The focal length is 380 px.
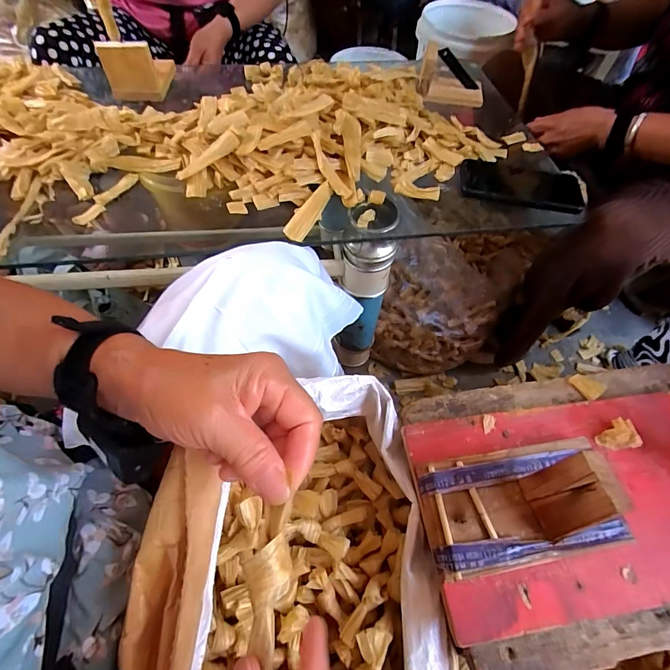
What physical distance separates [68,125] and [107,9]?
32.6 centimetres

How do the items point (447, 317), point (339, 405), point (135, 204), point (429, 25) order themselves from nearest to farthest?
point (339, 405) → point (447, 317) → point (135, 204) → point (429, 25)

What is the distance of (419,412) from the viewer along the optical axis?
38.2 cm

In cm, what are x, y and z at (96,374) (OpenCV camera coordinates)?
(-14.3, 2.3, 22.8)

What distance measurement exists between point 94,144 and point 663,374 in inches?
29.49

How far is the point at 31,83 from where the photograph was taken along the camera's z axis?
0.596 m

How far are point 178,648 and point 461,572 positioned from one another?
0.200m

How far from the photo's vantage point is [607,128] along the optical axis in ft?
1.900

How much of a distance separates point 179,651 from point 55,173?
1.776 feet

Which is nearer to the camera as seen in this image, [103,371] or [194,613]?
[103,371]

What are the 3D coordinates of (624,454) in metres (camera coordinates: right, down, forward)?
(0.270, 0.112, 0.355)

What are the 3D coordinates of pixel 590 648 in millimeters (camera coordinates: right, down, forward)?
(193, 237, 288)

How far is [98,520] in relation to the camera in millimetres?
304

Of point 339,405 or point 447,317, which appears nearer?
point 339,405

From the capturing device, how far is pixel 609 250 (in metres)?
0.534

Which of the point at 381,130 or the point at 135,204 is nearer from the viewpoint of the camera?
the point at 381,130

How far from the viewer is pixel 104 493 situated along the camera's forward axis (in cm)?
32.6

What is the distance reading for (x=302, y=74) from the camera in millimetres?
644

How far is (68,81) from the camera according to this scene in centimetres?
62.6

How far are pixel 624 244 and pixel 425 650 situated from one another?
21.39 inches

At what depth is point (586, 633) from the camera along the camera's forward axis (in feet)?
0.963

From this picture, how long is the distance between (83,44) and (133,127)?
0.353 meters

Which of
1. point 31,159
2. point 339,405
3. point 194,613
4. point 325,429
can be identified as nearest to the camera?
point 194,613
